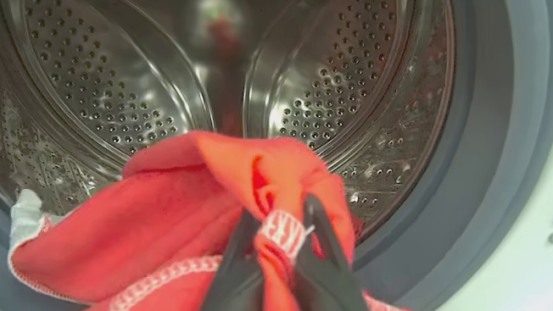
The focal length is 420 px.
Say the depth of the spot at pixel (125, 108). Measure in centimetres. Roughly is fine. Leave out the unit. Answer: 52
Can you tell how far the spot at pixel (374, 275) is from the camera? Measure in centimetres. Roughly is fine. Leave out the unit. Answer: 27
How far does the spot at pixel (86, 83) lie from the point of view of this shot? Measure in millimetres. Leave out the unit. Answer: 489
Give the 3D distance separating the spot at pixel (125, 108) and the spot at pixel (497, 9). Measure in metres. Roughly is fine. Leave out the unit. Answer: 0.45
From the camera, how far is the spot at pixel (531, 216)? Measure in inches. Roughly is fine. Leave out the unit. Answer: 9
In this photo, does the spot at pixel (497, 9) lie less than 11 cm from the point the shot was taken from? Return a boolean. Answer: False
